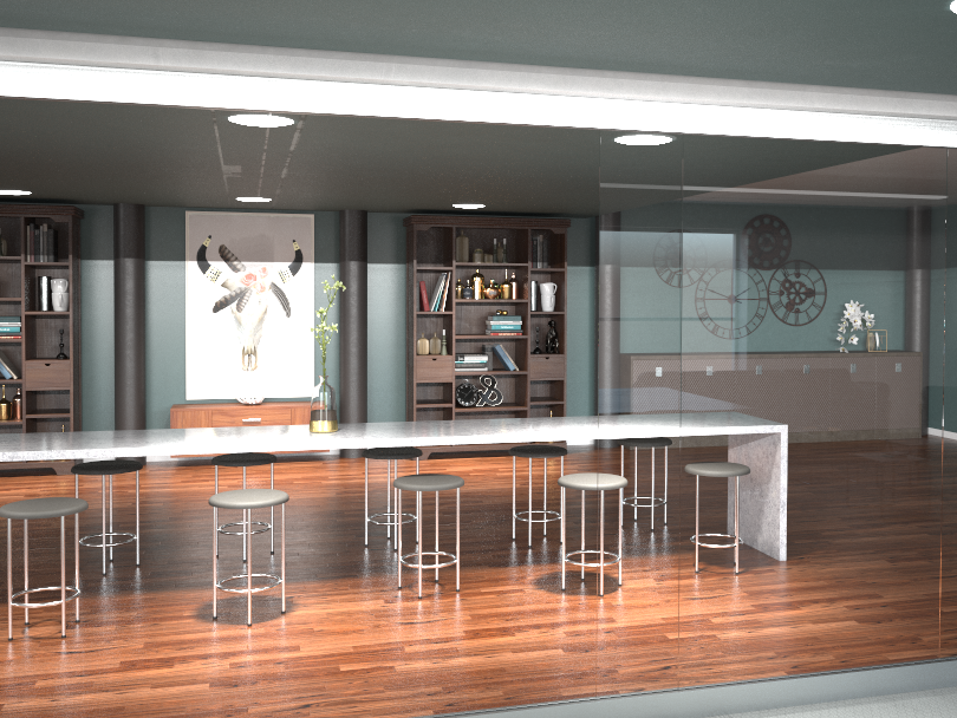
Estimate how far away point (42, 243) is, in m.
7.815
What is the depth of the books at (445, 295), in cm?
870.7
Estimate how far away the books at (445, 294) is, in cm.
870.3
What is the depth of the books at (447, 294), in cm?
870.7
